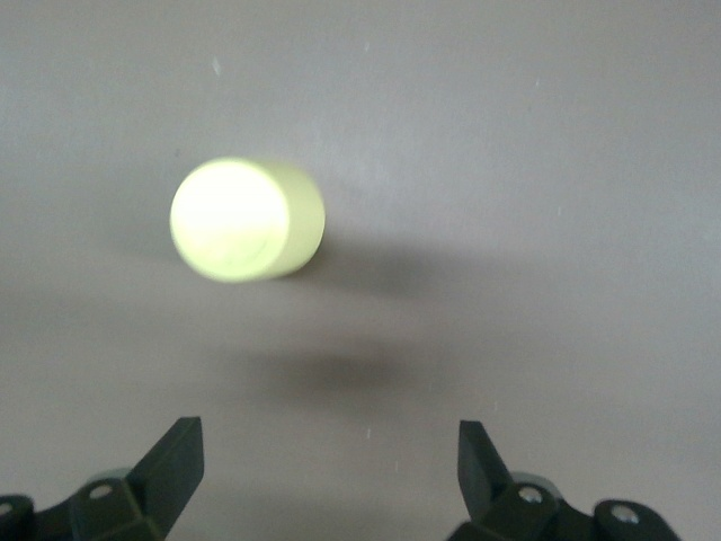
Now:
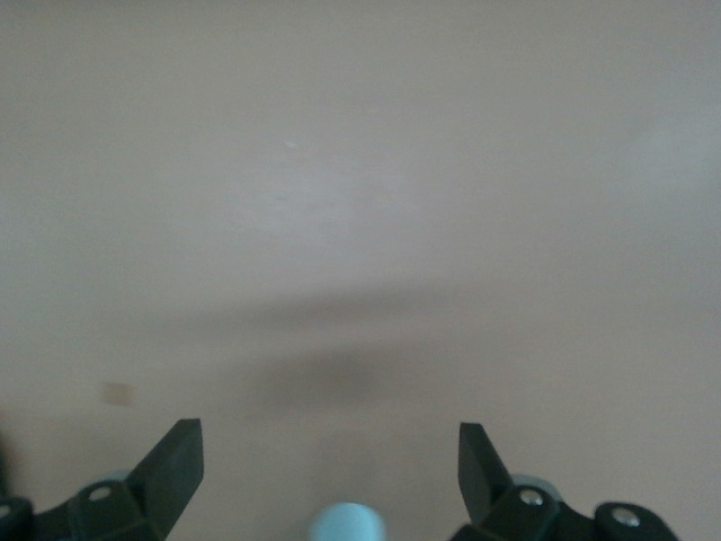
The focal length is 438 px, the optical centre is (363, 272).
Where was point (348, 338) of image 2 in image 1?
[237, 405]
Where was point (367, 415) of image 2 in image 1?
[238, 524]
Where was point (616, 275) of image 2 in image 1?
[704, 435]
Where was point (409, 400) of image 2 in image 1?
[307, 522]
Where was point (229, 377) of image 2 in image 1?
[42, 407]
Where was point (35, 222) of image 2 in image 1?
out of view
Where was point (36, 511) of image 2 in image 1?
on the gripper
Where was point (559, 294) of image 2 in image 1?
[596, 437]
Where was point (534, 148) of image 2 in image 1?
[635, 188]
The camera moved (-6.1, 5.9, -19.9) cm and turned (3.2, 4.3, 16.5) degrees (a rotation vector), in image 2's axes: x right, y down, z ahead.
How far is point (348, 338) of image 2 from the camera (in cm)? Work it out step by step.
Same point in image 1: (237, 405)
Lens distortion: small
Without the rotation = (237, 405) rotated by (-3.2, -4.3, -16.5) degrees = (247, 472)
Shift in y = 472 - 338 = 134 px
Pixels from centre = 472 - 272 = 200 px
Depth = (focal length · move down - pixels from centre · move ahead) / shift = (438 · 5.9 - 200 · (-19.9)) / 134 = (2584.2 - (-3980)) / 134 = 6564.2 / 134 = 49.0 cm
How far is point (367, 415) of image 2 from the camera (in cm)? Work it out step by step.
Same point in image 1: (238, 524)
Lens distortion: small
Without the rotation = (238, 524) rotated by (-3.2, -4.3, -16.5) degrees = (282, 594)
Shift in y = 594 - 415 = 179 px
Pixels from centre = 594 - 272 = 322 px
Depth = (focal length · move down - pixels from centre · move ahead) / shift = (438 · 5.9 - 322 · (-19.9)) / 179 = (2584.2 - (-6407.8)) / 179 = 8992 / 179 = 50.2 cm
